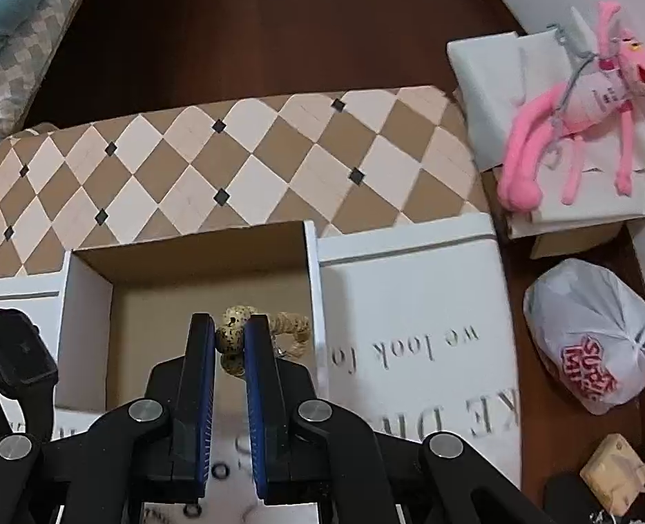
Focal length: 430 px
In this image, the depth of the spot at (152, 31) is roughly 115.7 cm.
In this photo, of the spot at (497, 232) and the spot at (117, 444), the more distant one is the spot at (497, 232).
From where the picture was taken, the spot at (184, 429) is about 7.5 cm away.
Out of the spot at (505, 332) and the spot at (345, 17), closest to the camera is the spot at (505, 332).
